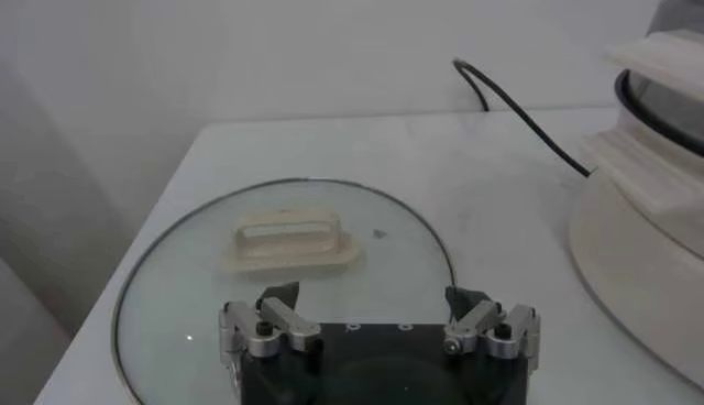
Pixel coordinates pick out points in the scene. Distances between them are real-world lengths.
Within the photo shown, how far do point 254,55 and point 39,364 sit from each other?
0.601m

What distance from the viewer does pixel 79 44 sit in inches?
18.36

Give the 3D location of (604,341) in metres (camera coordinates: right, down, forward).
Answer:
(0.180, 0.099, 0.258)

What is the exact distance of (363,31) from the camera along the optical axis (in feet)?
1.604

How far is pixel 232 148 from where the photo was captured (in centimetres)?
48.2

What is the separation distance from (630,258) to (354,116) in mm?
400

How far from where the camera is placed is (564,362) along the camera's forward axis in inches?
9.68

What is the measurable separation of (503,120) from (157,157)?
0.540 m

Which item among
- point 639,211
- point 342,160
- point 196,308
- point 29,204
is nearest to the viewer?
point 639,211

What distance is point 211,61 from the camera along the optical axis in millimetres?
494

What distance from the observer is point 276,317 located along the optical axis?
162 millimetres

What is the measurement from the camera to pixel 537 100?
0.579 metres

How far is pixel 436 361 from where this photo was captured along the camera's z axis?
13.8 cm

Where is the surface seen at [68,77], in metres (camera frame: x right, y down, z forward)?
(-0.389, -0.172, 0.489)

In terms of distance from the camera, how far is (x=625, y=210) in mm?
251

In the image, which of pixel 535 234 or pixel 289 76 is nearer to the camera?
pixel 535 234

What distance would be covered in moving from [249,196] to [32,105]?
38.4 centimetres

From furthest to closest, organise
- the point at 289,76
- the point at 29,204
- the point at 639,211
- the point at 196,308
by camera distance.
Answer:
the point at 29,204 > the point at 289,76 > the point at 196,308 > the point at 639,211

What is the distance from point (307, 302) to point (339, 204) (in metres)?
0.121

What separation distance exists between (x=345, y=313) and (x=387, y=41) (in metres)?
0.384

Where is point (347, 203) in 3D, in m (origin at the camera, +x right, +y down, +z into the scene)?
(-0.007, -0.001, 0.376)

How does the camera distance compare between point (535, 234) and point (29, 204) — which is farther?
point (29, 204)

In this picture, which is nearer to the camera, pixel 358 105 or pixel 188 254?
pixel 188 254
